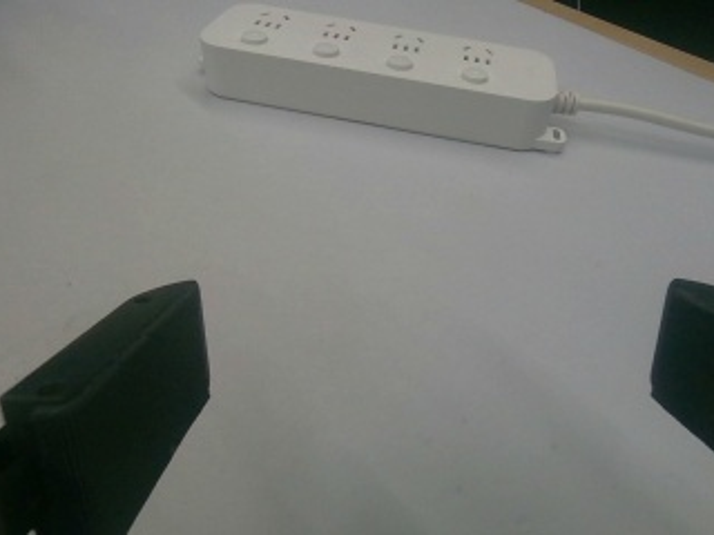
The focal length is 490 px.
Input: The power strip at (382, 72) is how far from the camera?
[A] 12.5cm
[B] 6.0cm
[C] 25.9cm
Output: [C]
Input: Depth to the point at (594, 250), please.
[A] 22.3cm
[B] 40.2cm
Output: [A]
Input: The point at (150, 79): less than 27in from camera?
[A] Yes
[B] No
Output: [A]
